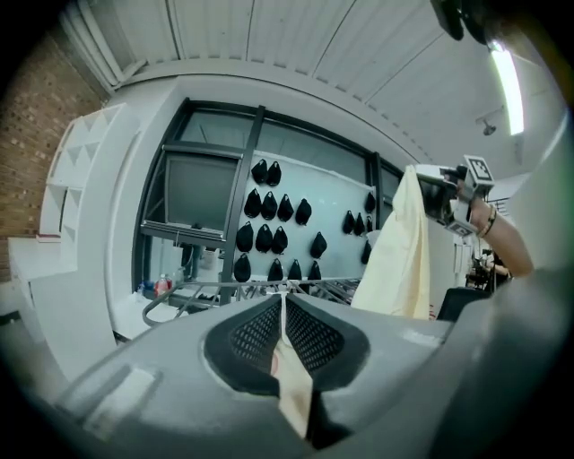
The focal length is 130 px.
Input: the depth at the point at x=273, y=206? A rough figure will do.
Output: 1.24 m
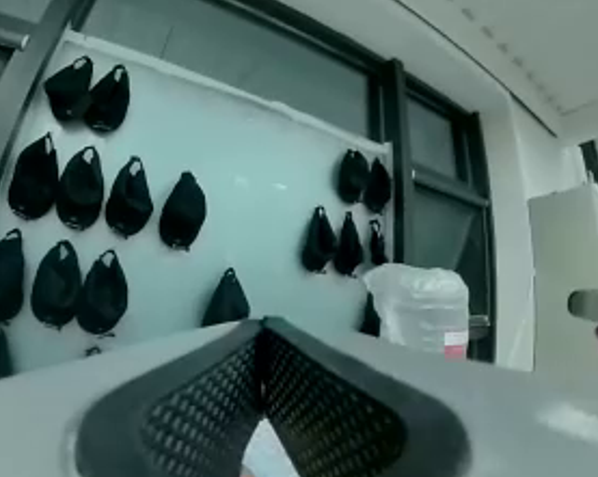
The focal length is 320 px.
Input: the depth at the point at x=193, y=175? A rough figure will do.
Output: 1.09 m
